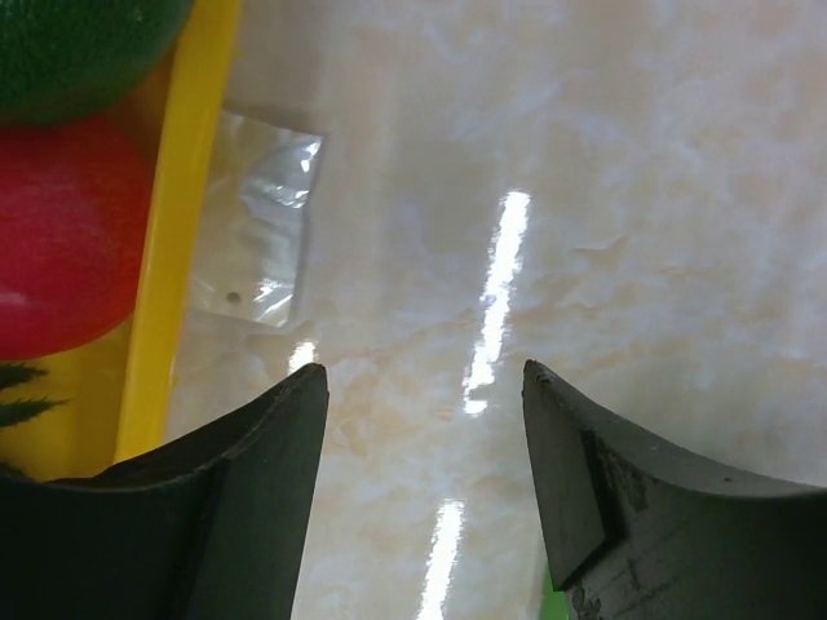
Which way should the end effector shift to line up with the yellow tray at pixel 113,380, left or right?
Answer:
left
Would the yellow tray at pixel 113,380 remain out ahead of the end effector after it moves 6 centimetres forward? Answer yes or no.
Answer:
No
